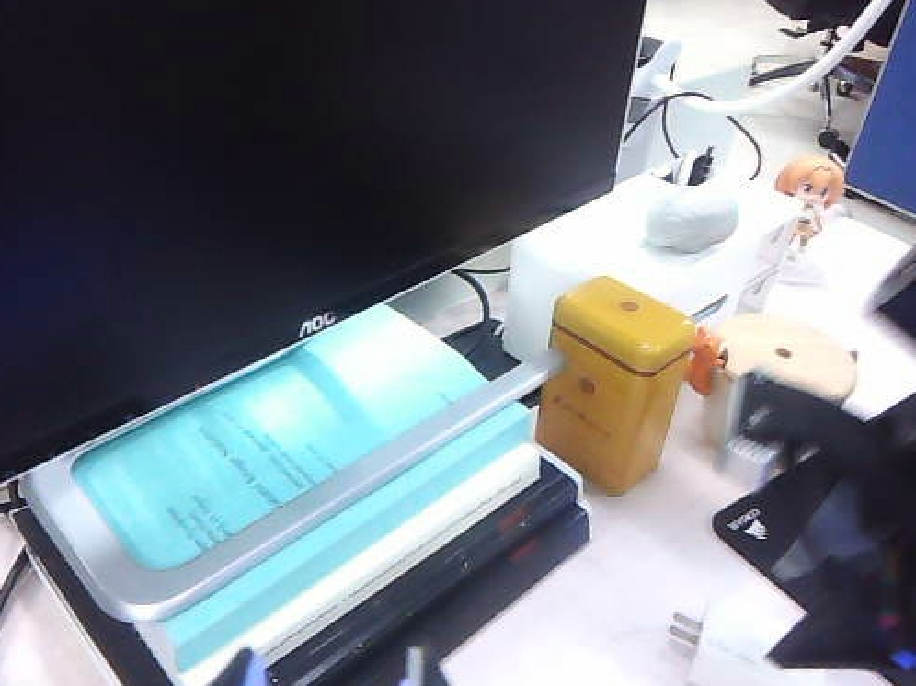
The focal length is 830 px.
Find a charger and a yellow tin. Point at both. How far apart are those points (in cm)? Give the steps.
Charger: at (753, 655), depth: about 49.6 cm
Yellow tin: at (615, 379), depth: about 54.1 cm
Difference across the image: about 17.5 cm
Depth difference = 54.1 - 49.6 = 4.5 cm
Distance = sqrt(difference across the image^2 + depth difference^2) = sqrt(17.5^2 + 4.5^2) = 18.1 cm
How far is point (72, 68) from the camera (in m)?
0.290
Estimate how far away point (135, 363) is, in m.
0.371
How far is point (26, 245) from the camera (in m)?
0.310
